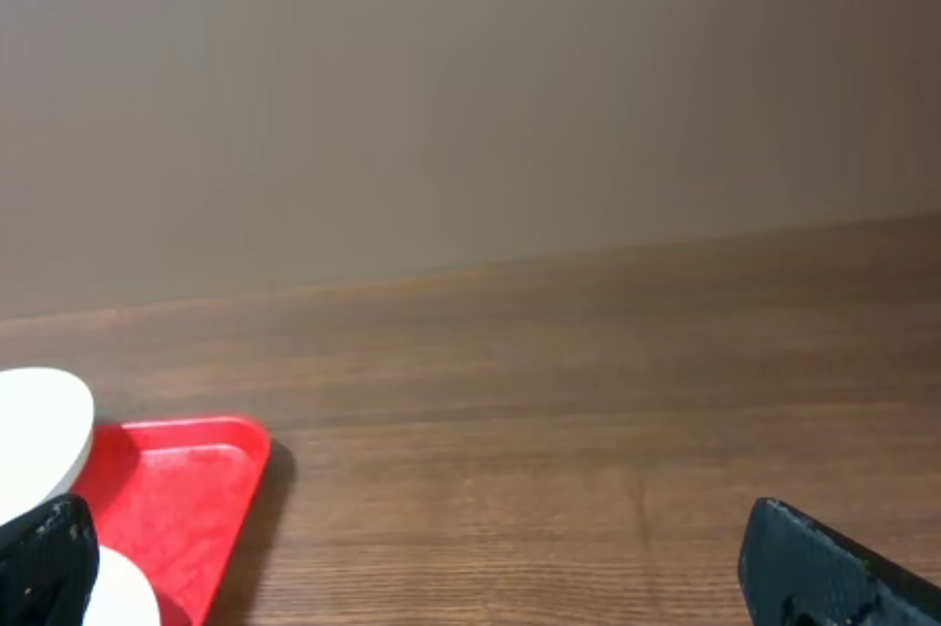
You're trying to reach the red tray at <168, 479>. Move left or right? left
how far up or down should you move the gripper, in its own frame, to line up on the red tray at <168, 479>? down 209 millimeters
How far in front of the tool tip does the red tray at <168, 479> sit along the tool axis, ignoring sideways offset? 249 millimeters
